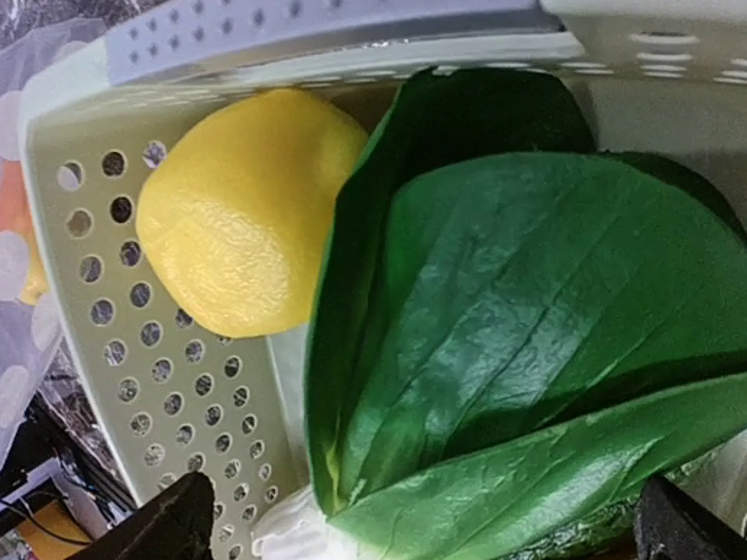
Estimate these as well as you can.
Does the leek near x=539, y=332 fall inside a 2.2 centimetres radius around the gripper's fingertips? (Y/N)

N

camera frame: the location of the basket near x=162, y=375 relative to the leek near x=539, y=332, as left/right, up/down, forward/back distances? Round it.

12 centimetres to the left / 3 centimetres down / 7 centimetres forward

